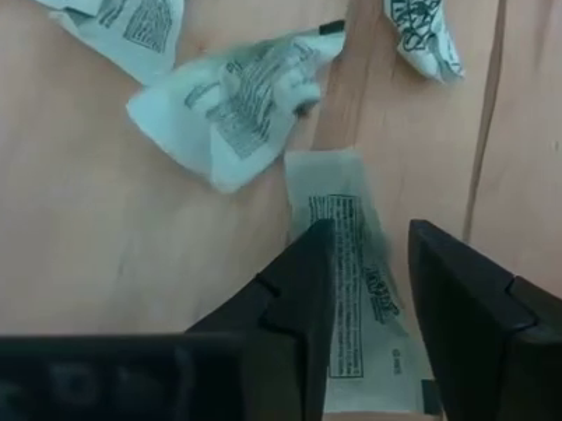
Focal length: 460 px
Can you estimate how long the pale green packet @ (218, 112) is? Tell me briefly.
Roughly 5.0 centimeters at its longest.
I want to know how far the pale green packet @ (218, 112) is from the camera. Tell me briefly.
The depth is 10.9 centimeters.
